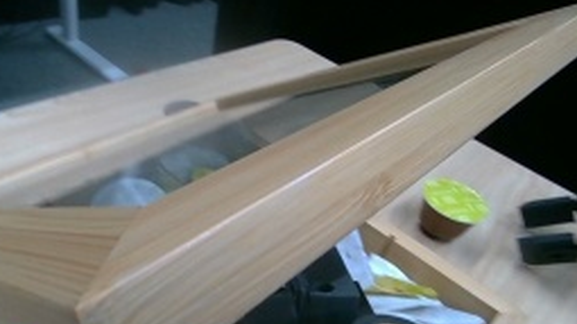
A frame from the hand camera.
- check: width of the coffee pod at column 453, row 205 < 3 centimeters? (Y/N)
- N
